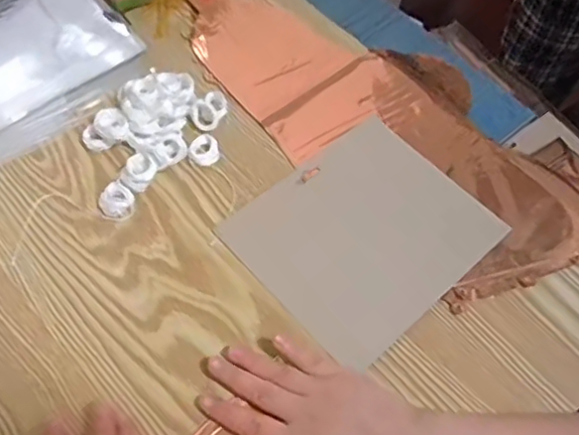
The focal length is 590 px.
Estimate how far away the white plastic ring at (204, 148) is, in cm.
51.4
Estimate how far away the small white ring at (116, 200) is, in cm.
48.1
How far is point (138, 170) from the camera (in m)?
0.486
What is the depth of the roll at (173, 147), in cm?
50.7
